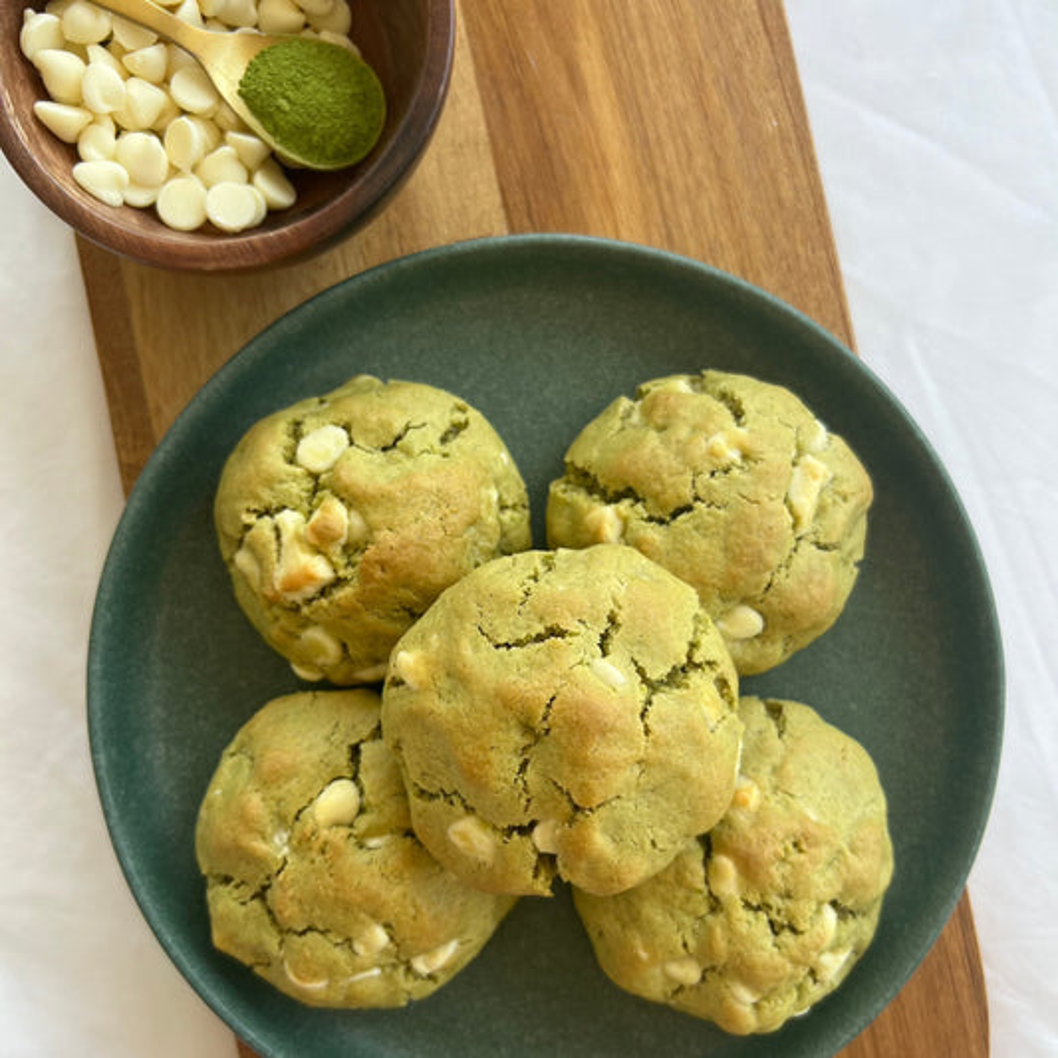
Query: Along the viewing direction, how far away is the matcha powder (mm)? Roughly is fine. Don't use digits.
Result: Three hundred sixty-six millimetres
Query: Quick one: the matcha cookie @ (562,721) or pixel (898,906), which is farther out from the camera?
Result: Pixel (898,906)
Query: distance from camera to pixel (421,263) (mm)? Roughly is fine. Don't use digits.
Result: Three hundred eighty-five millimetres
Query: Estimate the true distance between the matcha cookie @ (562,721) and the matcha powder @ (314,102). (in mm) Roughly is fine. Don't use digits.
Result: One hundred fifty-two millimetres
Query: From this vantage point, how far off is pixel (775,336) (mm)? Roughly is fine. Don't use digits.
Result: Three hundred ninety-three millimetres
